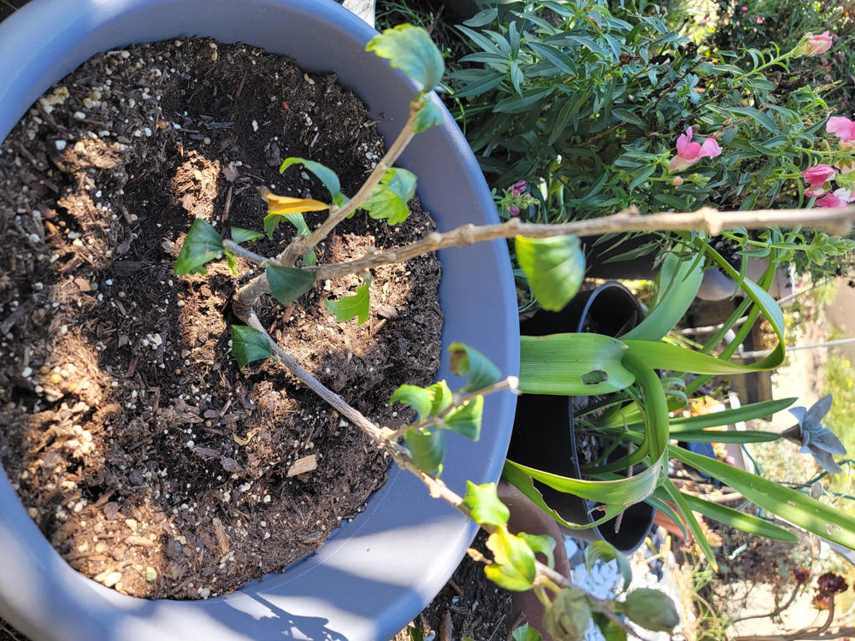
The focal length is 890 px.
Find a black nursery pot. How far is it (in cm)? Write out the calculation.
Pixel: (557, 417)
Endpoints: (574, 299), (580, 538)
Apparent size = √((580 − 574)² + (538 − 299)²) = 239 px
True size ≈ 23.8 cm
Depth = focal length × true size ÷ apparent size = 890 × 23.8 ÷ 239 = 88.6 cm
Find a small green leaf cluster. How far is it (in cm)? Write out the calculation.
Pixel: (447, 408)
Endpoints: (413, 461), (481, 355)
Apparent size = √((481 − 413)² + (461 − 355)²) = 126 px
True size ≈ 7.5 cm
Depth = focal length × true size ÷ apparent size = 890 × 7.5 ÷ 126 = 53.0 cm
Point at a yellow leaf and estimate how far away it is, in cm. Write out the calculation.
Pixel: (290, 203)
Endpoints: (262, 197), (327, 208)
Apparent size = √((327 − 262)² + (208 − 197)²) = 66 px
True size ≈ 4.1 cm
Depth = focal length × true size ÷ apparent size = 890 × 4.1 ÷ 66 = 55.3 cm
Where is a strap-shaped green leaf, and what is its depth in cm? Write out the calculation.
Pixel: (740, 520)
Endpoints: (683, 496), (797, 540)
Apparent size = √((797 − 683)² + (540 − 496)²) = 122 px
True size ≈ 11.8 cm
Depth = focal length × true size ÷ apparent size = 890 × 11.8 ÷ 122 = 86.1 cm
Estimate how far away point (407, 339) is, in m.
0.777
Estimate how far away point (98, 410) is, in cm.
61.6
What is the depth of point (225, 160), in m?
0.704
